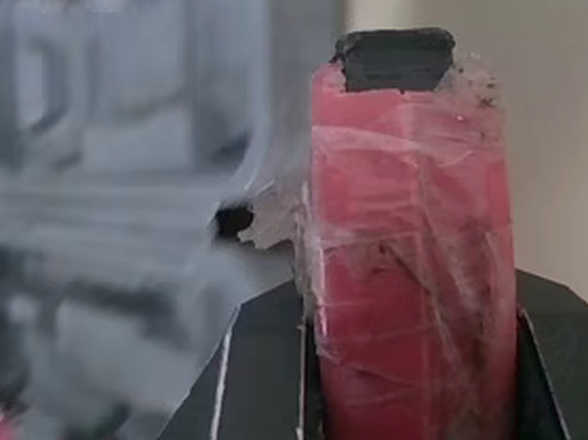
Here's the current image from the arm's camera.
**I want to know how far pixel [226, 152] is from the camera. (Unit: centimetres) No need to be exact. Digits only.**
17

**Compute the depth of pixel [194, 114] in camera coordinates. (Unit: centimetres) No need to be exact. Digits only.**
19

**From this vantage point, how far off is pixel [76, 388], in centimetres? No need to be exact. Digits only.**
26

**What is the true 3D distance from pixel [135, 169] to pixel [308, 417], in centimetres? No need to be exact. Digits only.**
15

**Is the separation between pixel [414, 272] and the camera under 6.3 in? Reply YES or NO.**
YES

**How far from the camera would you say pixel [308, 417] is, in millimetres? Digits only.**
64

